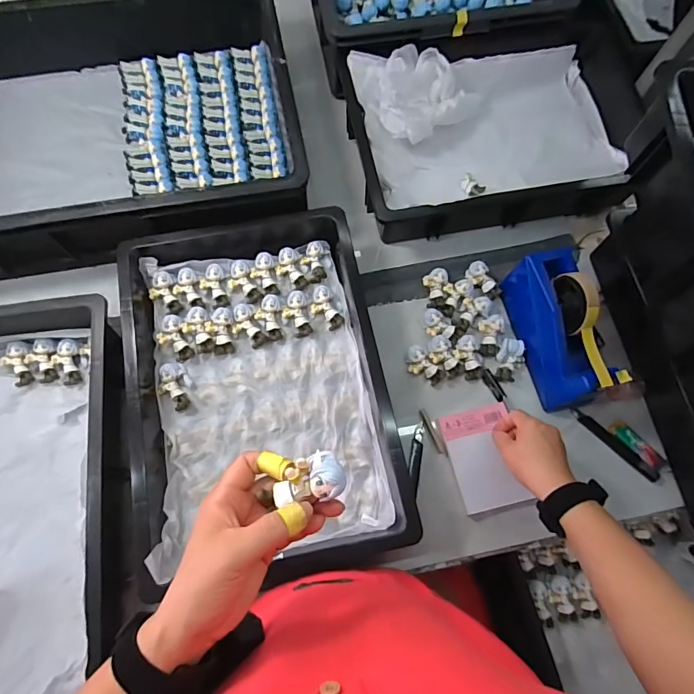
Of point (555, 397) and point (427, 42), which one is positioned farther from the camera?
point (427, 42)

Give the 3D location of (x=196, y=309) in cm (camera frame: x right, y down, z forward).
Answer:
(-20.3, -4.9, 57.1)

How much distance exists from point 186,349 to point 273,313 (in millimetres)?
127

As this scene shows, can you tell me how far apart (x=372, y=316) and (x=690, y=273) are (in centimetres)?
37.2

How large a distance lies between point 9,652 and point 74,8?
2.867ft

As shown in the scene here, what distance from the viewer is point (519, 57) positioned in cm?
72.9

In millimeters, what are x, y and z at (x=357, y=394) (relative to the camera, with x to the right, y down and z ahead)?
(13, 65, 569)

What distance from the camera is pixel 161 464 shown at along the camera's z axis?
1.705ft

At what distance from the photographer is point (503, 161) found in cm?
72.5

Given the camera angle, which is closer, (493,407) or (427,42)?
(493,407)

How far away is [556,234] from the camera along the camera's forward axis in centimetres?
70.7

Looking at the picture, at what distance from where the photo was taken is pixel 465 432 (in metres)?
0.584

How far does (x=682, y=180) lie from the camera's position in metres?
0.431

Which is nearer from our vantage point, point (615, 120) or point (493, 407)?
point (493, 407)

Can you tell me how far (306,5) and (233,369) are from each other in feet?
2.502

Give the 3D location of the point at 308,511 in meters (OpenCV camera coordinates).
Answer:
(-0.026, 0.109, 0.277)

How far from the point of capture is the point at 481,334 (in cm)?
63.5

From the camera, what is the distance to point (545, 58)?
0.740 metres

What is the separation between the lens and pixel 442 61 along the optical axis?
68.3 cm

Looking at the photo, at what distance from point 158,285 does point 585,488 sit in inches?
22.50

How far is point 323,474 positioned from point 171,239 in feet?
1.436
